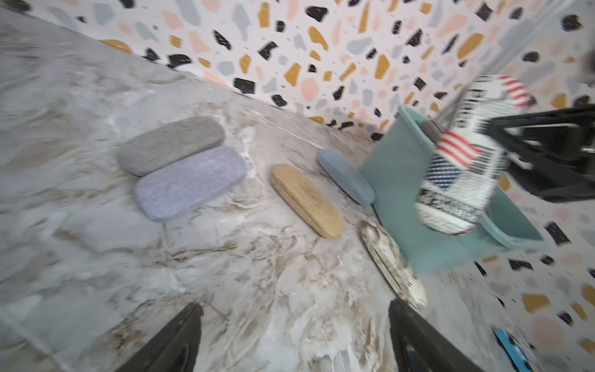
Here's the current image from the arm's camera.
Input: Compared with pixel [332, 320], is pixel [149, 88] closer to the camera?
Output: nope
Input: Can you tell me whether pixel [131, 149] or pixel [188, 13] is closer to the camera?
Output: Going with pixel [131, 149].
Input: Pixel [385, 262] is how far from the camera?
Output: Somewhere near 37.2 centimetres.
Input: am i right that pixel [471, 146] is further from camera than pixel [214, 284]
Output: nope
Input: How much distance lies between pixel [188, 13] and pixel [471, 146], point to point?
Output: Estimated: 52.1 centimetres.
